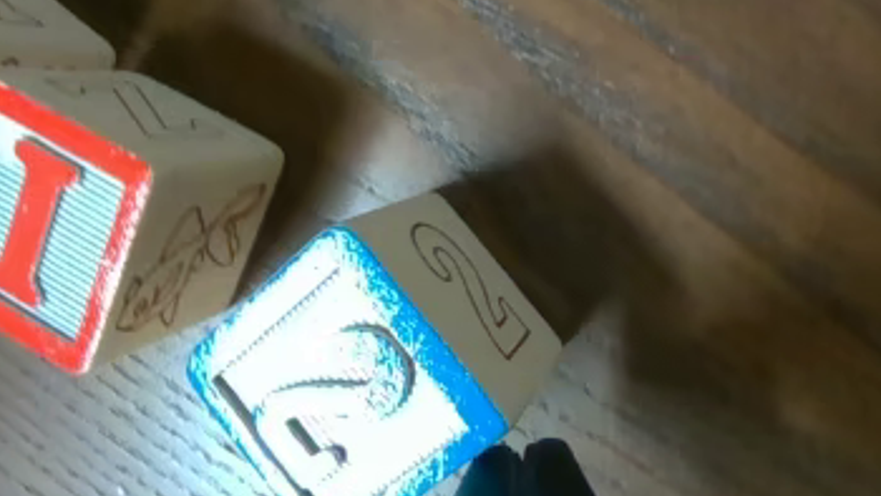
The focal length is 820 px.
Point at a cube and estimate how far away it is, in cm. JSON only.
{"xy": [101, 182], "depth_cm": 9.6}
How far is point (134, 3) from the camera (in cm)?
12.6
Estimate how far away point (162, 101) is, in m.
0.116
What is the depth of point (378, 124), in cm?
11.9
